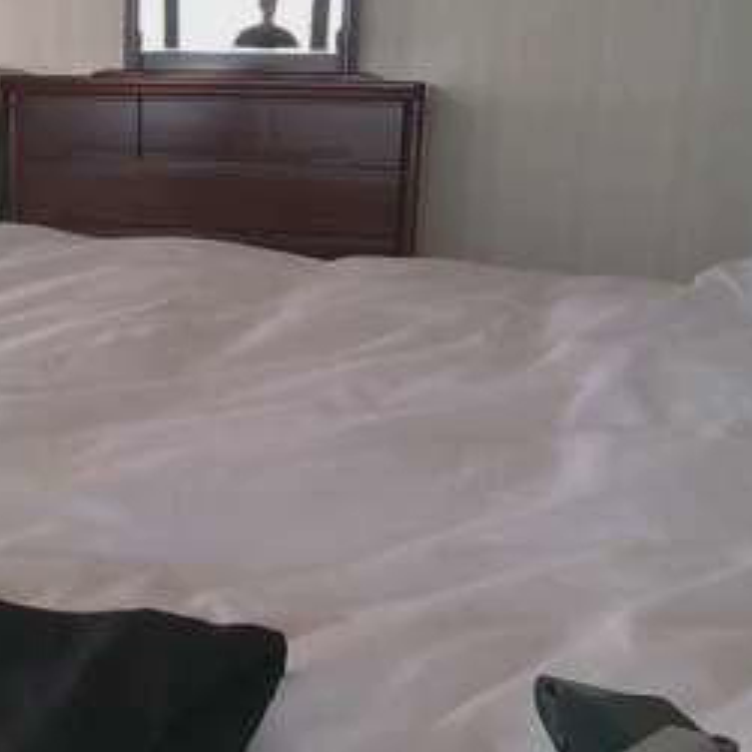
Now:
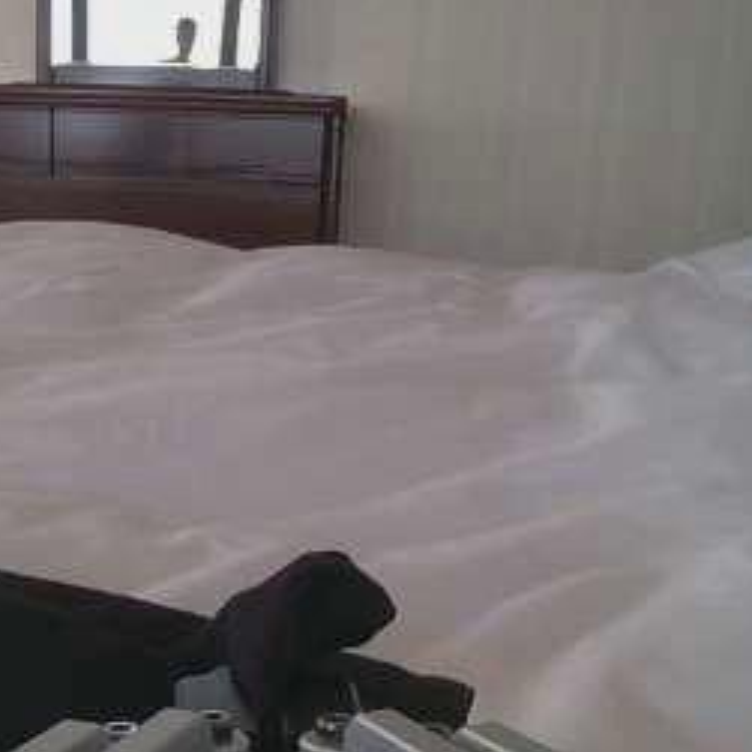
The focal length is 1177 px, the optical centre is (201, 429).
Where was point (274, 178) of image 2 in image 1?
[355, 163]
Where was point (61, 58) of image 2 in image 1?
[151, 34]
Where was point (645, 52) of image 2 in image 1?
[731, 27]
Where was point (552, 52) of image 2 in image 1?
[635, 28]
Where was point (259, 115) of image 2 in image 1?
[339, 101]
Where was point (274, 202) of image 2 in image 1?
[353, 185]
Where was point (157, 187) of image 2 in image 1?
[240, 171]
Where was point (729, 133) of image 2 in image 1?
out of view
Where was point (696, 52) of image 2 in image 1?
out of view
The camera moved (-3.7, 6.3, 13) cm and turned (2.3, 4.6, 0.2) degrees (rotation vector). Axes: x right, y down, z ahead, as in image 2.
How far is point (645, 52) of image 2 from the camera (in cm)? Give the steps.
In image 1: (731, 27)
Lens distortion: small
Without the rotation = (731, 27) rotated by (-2.3, -4.6, -0.2) degrees = (614, 89)
Parallax in y = 89 − 52 = 37 px
Pixels from centre = 89 − 429 = -340 px
Depth = (focal length × move down − pixels from centre × move ahead) / parallax = (1177 × 6.3 − (-340) × 13) / 37 = (7415.1 − (-4420)) / 37 = 11835.1 / 37 = 319.9 cm
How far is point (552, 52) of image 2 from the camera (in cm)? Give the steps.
In image 1: (635, 28)
Lens distortion: small
Without the rotation = (635, 28) rotated by (-2.3, -4.6, -0.2) degrees = (525, 88)
Parallax in y = 88 − 52 = 36 px
Pixels from centre = 88 − 429 = -341 px
Depth = (focal length × move down − pixels from centre × move ahead) / parallax = (1177 × 6.3 − (-341) × 13) / 36 = (7415.1 − (-4433)) / 36 = 11848.1 / 36 = 329.1 cm
